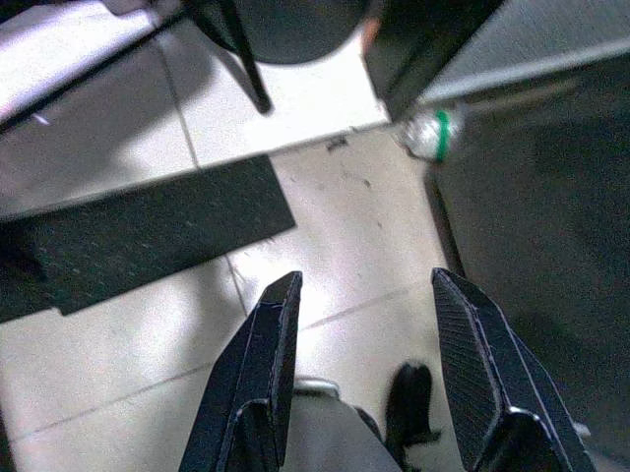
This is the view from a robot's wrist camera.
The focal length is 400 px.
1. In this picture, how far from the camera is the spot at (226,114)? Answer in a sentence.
The estimated depth of the spot at (226,114) from the camera is 66.7 cm.
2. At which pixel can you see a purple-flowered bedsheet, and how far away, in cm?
I don't see a purple-flowered bedsheet.
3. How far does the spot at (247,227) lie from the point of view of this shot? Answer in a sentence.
The picture puts the spot at (247,227) at a depth of 66.0 cm.
